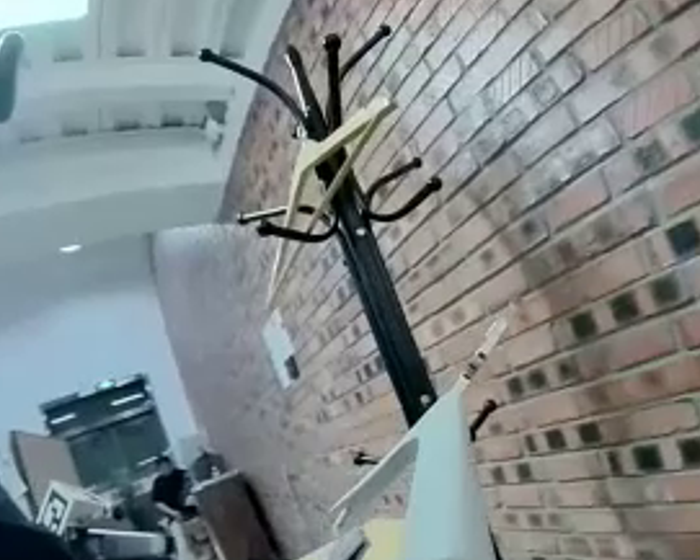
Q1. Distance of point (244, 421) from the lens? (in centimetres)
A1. about 291.0 cm

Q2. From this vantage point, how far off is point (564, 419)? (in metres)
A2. about 0.589 m

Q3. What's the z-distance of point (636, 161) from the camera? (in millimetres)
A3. about 461 mm

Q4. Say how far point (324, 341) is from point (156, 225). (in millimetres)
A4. about 1485 mm

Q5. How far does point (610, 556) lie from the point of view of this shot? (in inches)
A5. about 19.4 in

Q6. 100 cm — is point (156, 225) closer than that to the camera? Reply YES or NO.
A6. NO

